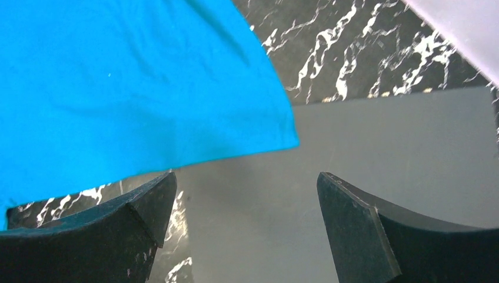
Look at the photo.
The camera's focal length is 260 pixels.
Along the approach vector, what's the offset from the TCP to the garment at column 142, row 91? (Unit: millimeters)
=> 190 mm
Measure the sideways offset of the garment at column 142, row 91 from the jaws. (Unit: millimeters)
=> 133 mm left
